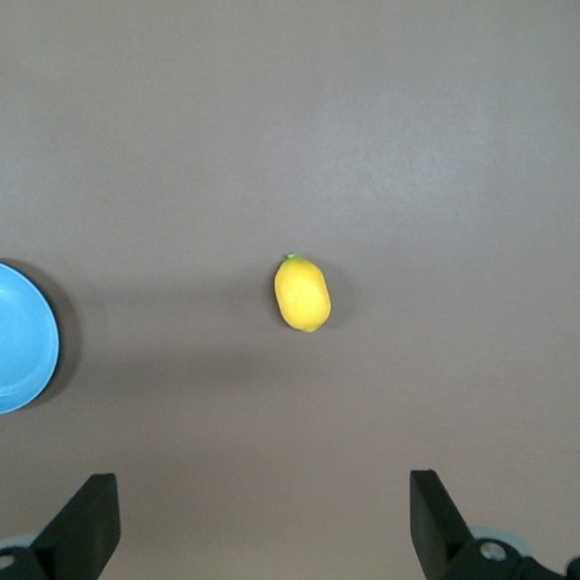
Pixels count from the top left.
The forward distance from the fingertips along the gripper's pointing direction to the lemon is 0.39 m.
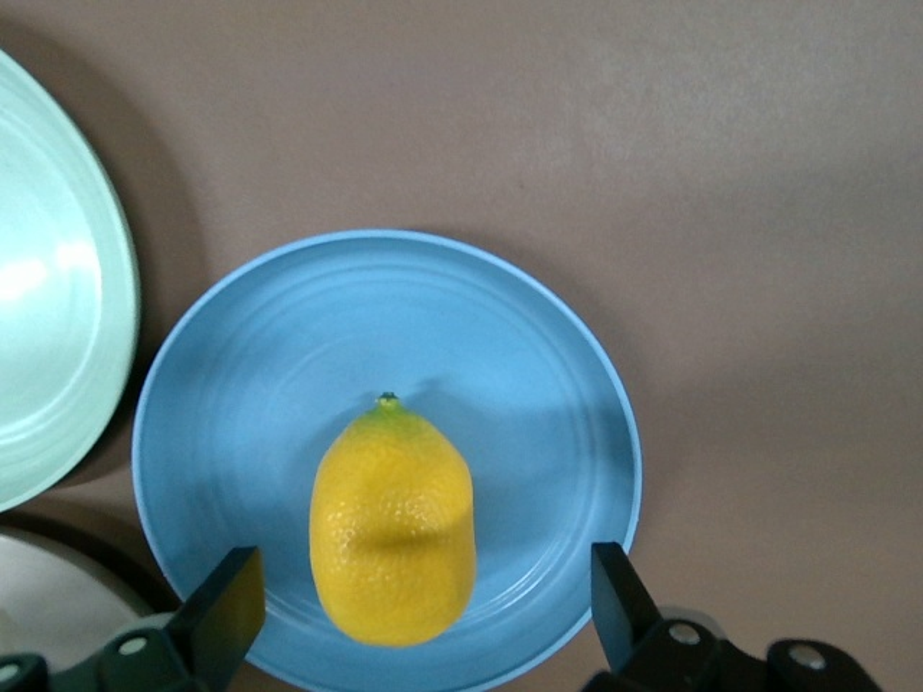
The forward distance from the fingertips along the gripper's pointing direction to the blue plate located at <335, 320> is 0.06 m.
